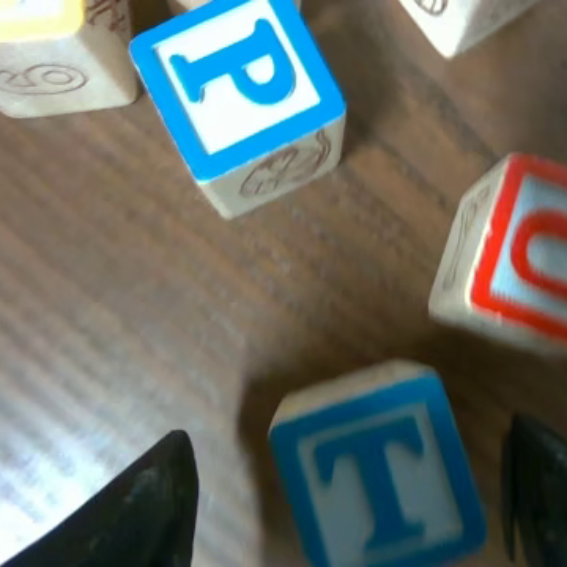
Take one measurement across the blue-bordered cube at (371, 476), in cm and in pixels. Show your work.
Real size ≈ 2.9 cm
Edges: (291, 503), (461, 448)
Size in the image = √((461 − 291)² + (503 − 448)²) = 179 px
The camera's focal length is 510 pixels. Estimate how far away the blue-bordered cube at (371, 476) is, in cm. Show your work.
Depth = focal length × real size ÷ size in the image = 510 × 2.9 ÷ 179 = 8.3 cm
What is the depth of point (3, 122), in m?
0.118
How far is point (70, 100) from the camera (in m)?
0.112
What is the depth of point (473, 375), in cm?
11.7
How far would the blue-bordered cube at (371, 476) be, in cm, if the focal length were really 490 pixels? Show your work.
Depth = focal length × real size ÷ size in the image = 490 × 2.9 ÷ 179 = 7.9 cm
